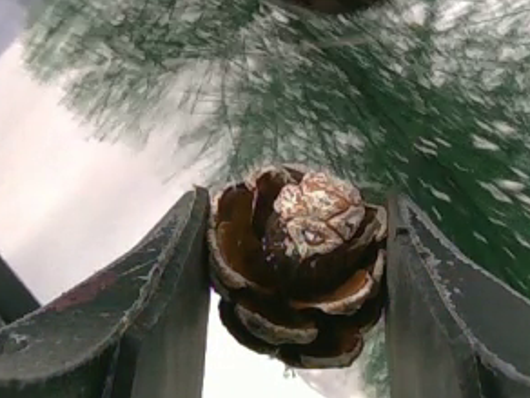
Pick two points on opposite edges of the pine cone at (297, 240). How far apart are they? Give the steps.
True size ≈ 3.5 cm
Opposite edges: (294, 365), (299, 169)
Apparent size = √((299 − 294)² + (365 − 169)²) = 196 px
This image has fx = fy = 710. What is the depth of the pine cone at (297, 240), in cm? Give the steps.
Distance = focal length × true size ÷ apparent size = 710 × 3.5 ÷ 196 = 12.7 cm
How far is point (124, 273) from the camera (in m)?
0.099
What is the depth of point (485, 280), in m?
0.098
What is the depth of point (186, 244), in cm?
11.2
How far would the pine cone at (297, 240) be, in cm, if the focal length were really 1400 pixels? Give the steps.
Distance = focal length × true size ÷ apparent size = 1400 × 3.5 ÷ 196 = 25.0 cm
